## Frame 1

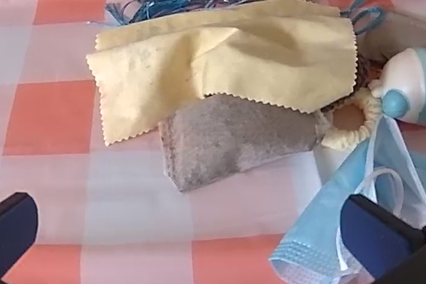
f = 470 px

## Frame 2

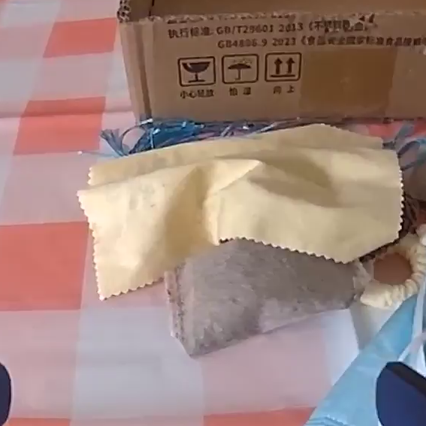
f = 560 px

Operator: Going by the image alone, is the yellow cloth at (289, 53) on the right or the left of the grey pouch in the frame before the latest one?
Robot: Right.
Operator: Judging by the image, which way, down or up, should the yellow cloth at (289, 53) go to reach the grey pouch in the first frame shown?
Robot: Down.
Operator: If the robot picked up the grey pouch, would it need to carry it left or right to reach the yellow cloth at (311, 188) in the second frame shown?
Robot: Right.
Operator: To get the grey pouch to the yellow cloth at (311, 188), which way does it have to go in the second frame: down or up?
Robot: Up.
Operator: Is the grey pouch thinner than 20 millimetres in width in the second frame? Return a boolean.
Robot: False
